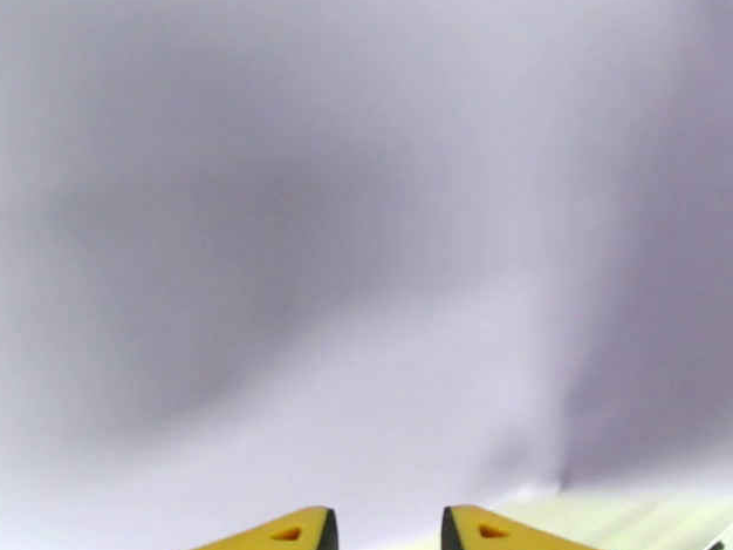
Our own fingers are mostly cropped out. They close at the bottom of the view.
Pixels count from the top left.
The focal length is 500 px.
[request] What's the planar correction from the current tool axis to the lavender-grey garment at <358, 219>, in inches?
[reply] Go 0.2 in left and 1.8 in up.
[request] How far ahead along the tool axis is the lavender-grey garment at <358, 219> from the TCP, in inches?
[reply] The lavender-grey garment at <358, 219>: 2.3 in.
